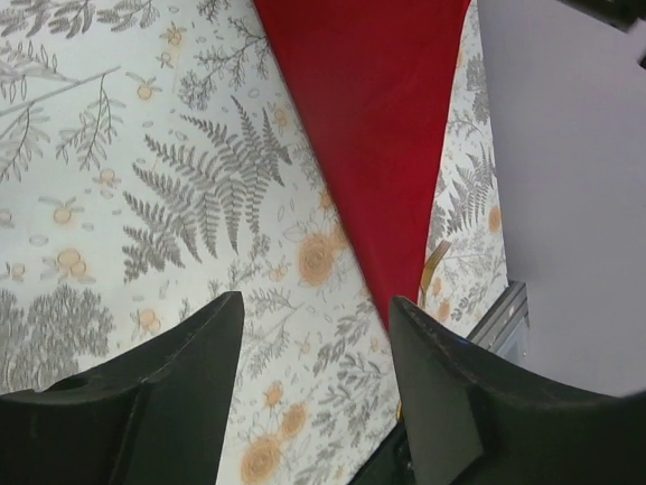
Prompt: Say the depth of the napkin located at x=366, y=112. Report lengths in mm. A rough figure will do. Leave out the unit.
Response: 412

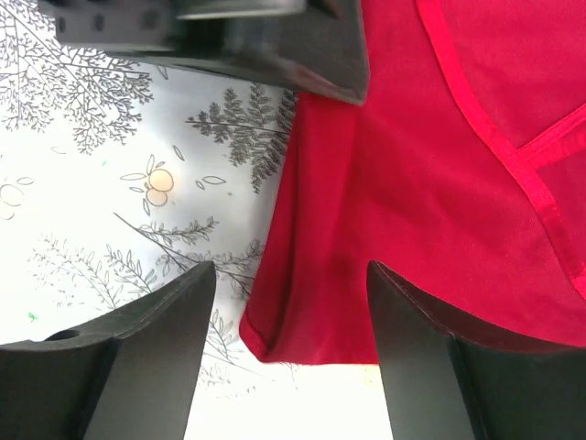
Prompt: Say the depth of the surface at x=505, y=343. Report lengths in mm. A rough figure will do. Leave out the unit.
Response: 68

